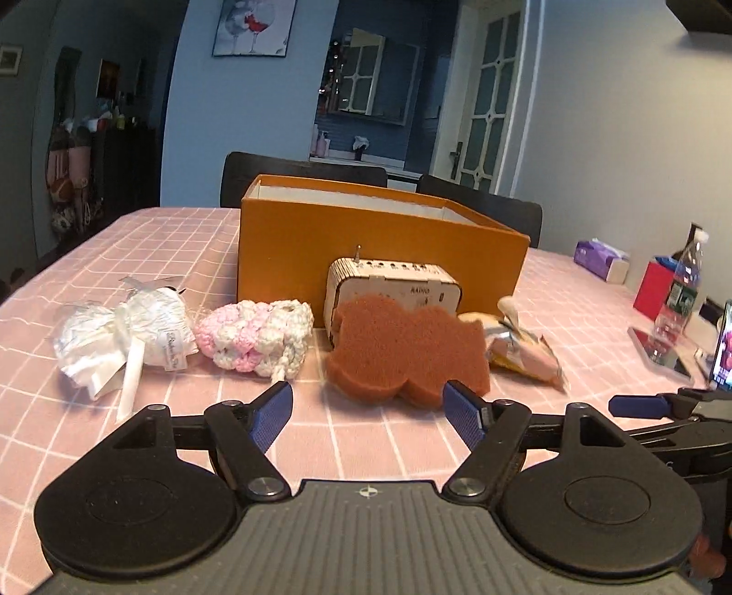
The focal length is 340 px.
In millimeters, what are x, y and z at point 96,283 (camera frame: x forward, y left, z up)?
(312, 323, 27)

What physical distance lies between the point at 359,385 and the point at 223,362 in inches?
3.88

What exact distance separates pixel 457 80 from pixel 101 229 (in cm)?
292.3

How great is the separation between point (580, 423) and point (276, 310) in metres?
0.233

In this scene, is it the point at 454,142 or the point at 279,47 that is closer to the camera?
the point at 279,47

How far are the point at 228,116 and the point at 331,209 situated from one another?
1.834 meters

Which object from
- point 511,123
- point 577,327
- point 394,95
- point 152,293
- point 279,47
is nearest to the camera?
point 152,293

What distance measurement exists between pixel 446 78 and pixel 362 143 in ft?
2.626

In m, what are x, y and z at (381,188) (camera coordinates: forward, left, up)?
(0.480, -0.019, 0.171)

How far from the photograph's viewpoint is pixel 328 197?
464mm

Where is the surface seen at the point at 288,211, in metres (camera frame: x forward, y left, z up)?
(0.265, 0.064, 0.077)

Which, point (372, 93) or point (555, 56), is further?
point (372, 93)

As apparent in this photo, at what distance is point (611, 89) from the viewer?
2.365 ft

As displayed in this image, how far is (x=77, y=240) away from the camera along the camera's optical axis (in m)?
1.901

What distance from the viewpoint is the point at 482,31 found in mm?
1548

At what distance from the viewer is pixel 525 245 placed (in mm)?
335

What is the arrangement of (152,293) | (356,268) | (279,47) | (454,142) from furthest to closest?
(454,142)
(279,47)
(356,268)
(152,293)

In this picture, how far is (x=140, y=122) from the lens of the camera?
2617 mm

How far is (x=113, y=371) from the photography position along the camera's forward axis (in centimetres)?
17.7

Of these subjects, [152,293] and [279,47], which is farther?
[279,47]

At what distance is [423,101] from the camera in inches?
85.57

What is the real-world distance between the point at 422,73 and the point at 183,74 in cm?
173.2

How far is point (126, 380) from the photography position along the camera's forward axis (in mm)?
160
